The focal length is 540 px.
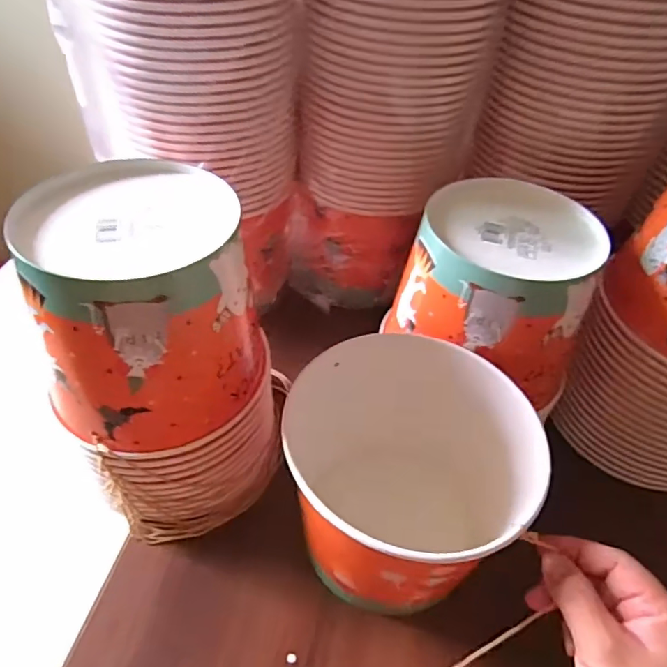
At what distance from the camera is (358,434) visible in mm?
397

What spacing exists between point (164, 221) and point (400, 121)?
0.709 ft

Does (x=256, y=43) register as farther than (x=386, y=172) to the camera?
No

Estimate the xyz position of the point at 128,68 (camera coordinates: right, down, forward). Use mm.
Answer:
(-153, -198, 404)

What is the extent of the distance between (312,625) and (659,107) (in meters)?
0.481

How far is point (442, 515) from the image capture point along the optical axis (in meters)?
0.389

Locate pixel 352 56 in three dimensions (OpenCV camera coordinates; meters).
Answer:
(0.015, -0.214, 0.417)

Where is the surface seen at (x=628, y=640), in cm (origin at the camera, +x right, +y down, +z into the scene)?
(14.6, 15.2, 26.8)

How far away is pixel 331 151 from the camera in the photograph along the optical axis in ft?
1.556

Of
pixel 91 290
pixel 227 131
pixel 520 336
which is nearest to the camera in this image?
pixel 91 290

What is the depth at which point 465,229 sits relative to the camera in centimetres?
40.3

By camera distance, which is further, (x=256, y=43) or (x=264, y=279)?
(x=264, y=279)

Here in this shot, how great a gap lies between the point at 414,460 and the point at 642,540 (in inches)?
10.79

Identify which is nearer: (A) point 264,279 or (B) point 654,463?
(B) point 654,463

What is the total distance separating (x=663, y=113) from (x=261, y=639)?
512 mm

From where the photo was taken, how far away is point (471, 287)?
366 millimetres

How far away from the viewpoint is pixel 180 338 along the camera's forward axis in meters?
0.313

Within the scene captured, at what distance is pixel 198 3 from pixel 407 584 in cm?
41.1

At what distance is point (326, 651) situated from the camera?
366 mm

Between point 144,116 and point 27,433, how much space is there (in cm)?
41.7

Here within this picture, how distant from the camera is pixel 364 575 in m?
0.340

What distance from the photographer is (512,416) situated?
1.192 ft

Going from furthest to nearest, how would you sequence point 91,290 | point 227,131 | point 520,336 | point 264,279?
1. point 264,279
2. point 227,131
3. point 520,336
4. point 91,290
